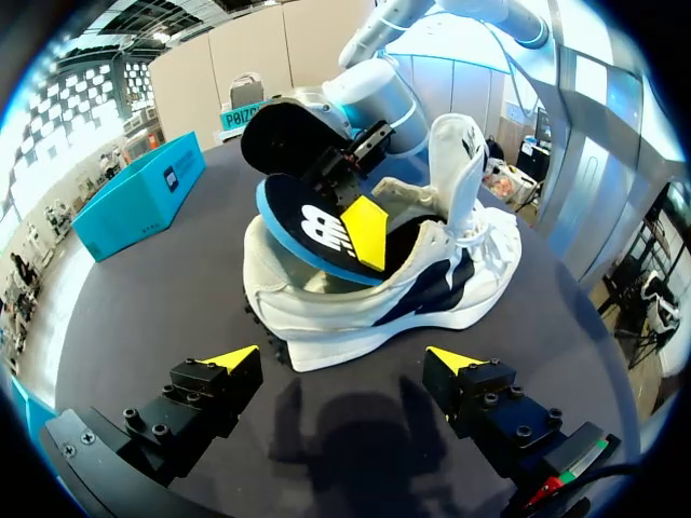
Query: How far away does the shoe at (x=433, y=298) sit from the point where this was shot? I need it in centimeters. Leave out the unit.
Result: 16.0
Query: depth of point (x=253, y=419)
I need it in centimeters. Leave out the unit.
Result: 14.9
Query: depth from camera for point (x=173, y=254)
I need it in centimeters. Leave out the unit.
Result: 30.7
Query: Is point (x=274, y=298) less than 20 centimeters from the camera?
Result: Yep.
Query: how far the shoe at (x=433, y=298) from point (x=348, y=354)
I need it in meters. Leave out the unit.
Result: 0.081
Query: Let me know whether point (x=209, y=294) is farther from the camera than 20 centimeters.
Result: Yep.
